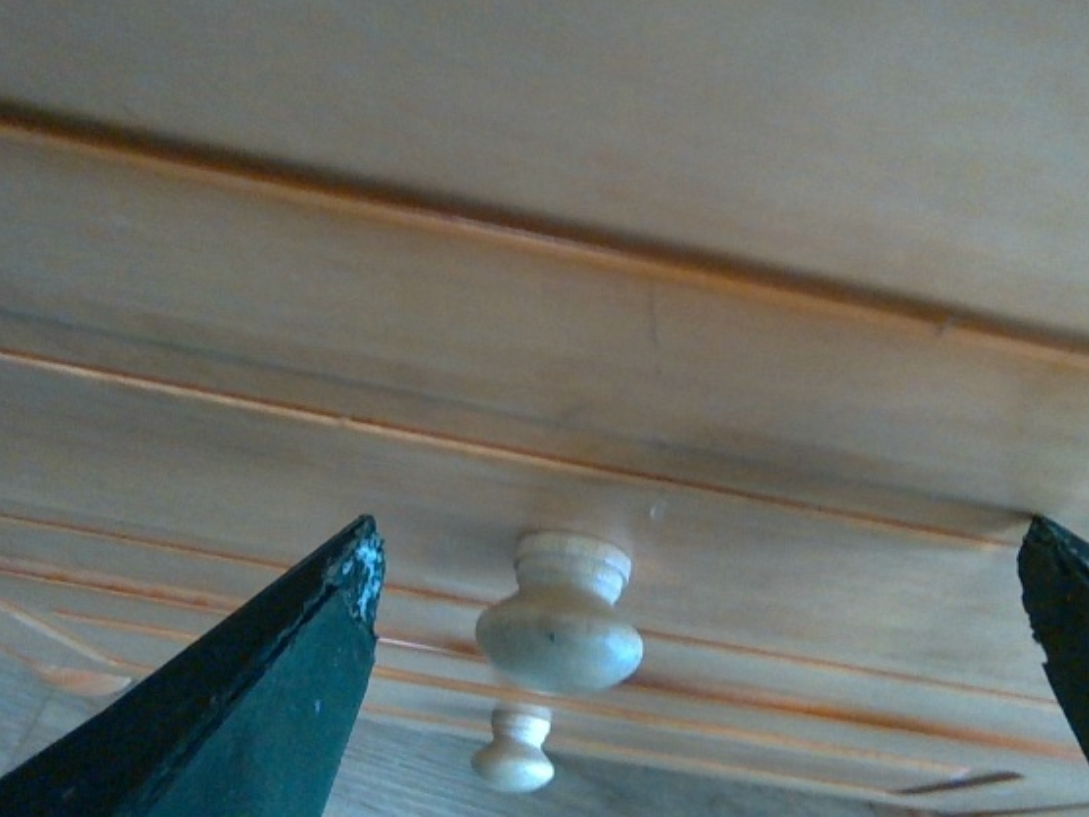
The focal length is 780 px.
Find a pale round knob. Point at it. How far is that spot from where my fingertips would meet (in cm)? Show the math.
Where the fingertips would meet: at (687, 531), depth ≈ 10.0 cm
Pale round knob: at (559, 612), depth ≈ 10.6 cm
Forward = object depth - fingertip depth = 10.6 - 10.0 = 0.6 cm
Right of the fingertips ≈ -1.7 cm
Down from the fingertips ≈ 1.2 cm
Total distance = sqrt(forward^2 + right^2 + down^2) = sqrt(0.6^2 + (-1.7)^2 + 1.2^2) = 2.2 cm
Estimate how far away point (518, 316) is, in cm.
6.8
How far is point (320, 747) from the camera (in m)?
0.083
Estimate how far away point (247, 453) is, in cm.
10.2
